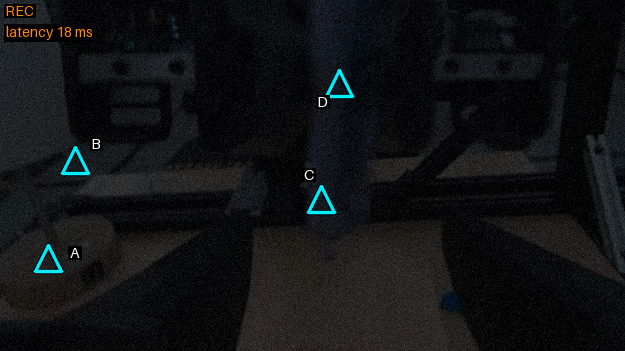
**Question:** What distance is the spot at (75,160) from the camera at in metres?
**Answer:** approximately 3.194m

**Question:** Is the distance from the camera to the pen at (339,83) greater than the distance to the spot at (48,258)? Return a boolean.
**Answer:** false

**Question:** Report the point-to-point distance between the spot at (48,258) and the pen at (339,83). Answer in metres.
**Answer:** approximately 0.560m

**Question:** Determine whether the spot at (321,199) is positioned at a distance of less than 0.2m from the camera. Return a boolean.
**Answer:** true

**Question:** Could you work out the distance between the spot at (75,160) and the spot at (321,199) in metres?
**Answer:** approximately 3.556m

